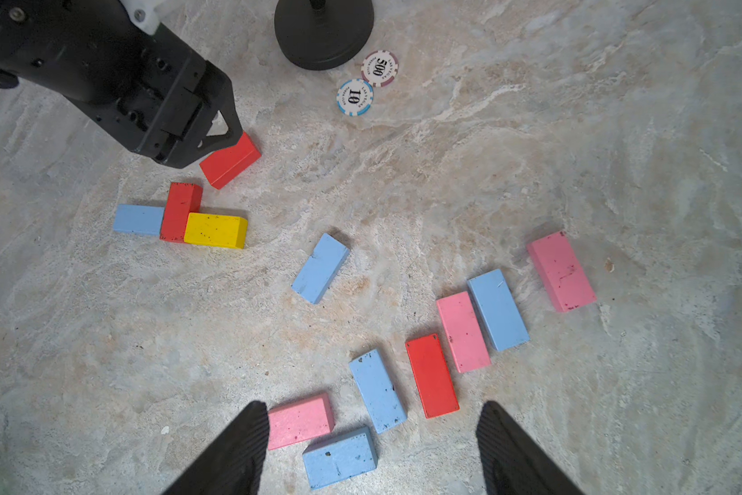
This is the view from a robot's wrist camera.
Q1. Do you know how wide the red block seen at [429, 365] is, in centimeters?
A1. roughly 2.9 cm

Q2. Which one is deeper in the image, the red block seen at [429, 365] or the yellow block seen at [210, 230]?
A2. the yellow block

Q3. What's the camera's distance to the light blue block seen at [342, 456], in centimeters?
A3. roughly 26.0 cm

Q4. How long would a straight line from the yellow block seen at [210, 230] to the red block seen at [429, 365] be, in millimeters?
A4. roughly 249 mm

